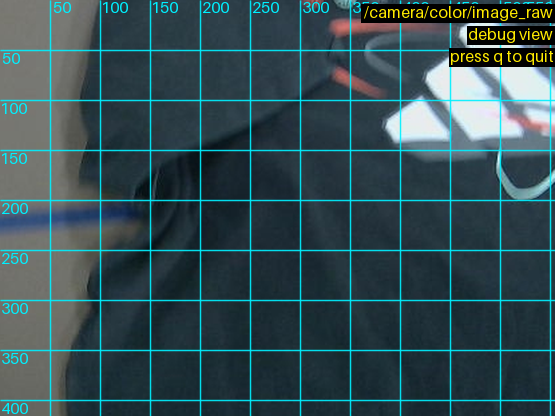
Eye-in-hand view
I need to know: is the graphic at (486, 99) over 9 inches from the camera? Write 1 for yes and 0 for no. 1
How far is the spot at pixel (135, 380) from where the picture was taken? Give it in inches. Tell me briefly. Roughly 11.0 inches.
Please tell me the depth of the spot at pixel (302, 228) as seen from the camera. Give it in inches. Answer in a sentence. It's roughly 12.4 inches from the lens.
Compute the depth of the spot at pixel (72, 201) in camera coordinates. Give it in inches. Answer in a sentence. The depth is 11.5 inches.
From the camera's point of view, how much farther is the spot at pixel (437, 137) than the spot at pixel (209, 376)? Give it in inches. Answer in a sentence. I'd say 2.5 inches.
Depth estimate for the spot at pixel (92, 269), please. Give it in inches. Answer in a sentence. Its depth is about 11.2 inches.
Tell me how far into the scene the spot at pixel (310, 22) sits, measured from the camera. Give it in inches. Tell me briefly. Approximately 13.8 inches.
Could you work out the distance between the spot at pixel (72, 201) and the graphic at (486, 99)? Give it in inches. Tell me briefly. Approximately 9.4 inches.
